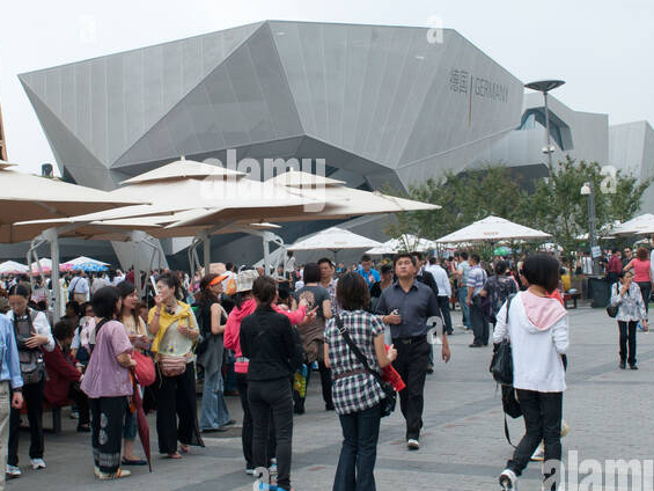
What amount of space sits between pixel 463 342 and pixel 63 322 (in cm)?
1047

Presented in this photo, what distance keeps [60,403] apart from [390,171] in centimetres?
3291

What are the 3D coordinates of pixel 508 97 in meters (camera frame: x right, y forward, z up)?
(9.38, 49.25, 7.66)

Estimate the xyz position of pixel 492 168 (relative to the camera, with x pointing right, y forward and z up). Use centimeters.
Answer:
(641, 3694, 300)

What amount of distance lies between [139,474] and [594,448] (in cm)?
365

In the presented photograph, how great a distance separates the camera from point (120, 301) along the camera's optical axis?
7633 mm

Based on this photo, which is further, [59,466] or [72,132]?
[72,132]

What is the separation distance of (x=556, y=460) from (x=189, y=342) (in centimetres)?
346

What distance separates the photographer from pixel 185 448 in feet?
27.9

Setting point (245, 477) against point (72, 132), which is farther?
point (72, 132)

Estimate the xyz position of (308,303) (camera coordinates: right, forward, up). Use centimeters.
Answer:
(-18, 896, -56)

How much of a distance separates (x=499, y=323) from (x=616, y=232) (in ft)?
80.0

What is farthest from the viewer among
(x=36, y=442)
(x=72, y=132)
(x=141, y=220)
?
(x=72, y=132)

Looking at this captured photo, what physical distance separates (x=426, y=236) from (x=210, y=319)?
2731 cm

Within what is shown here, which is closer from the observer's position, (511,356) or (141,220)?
(511,356)

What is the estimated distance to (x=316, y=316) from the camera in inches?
357

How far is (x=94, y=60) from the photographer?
4095 cm

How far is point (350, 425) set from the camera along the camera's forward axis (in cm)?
583

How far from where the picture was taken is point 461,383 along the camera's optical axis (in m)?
12.2

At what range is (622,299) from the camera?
12683mm

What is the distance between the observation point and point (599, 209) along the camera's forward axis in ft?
103

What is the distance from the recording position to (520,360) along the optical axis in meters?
6.16

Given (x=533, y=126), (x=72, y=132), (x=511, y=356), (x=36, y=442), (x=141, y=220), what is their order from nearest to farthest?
(x=511, y=356) < (x=36, y=442) < (x=141, y=220) < (x=72, y=132) < (x=533, y=126)
